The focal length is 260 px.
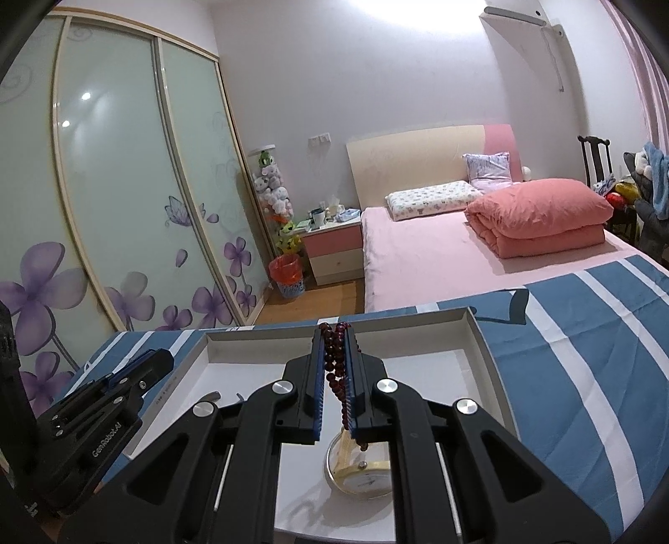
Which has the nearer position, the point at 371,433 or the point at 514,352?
the point at 371,433

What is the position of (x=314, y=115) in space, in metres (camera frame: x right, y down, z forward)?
(-0.160, -1.273, 1.833)

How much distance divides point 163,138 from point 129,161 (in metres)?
0.330

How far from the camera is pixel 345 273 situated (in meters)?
2.005

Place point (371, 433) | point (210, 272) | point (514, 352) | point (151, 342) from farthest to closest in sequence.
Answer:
point (210, 272) > point (151, 342) > point (514, 352) > point (371, 433)

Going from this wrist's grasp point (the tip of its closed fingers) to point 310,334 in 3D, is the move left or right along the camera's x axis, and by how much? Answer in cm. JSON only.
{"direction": "left", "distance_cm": 2.7}

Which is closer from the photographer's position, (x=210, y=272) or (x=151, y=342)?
(x=151, y=342)

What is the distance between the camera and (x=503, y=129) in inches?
62.71

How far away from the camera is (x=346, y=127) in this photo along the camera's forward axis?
1.855 m

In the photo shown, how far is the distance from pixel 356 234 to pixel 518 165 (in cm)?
155.6

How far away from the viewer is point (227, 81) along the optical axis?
5.662 feet

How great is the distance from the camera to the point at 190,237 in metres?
1.341

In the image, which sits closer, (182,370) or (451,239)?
(182,370)

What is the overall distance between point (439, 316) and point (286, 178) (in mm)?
2081

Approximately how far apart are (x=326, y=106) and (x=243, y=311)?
1.724 metres

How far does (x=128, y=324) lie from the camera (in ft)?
2.689

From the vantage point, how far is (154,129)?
103.5 centimetres

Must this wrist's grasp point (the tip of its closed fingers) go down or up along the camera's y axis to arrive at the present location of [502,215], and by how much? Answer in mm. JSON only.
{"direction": "up", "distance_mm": 258}

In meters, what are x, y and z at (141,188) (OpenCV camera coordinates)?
(-0.968, -0.418, 0.976)

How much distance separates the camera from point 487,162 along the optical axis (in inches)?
64.32

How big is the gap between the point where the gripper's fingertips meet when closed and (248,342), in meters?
0.210

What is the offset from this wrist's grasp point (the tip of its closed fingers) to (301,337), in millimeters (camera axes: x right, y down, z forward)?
(-38, 38, 156)

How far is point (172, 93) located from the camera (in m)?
1.121

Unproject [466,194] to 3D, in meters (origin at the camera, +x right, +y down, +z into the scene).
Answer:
(0.875, -0.510, 1.504)

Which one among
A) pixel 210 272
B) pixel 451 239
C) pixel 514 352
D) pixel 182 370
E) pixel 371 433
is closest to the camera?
pixel 371 433

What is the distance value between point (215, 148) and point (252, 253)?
0.900 meters

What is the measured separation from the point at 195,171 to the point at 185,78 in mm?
793
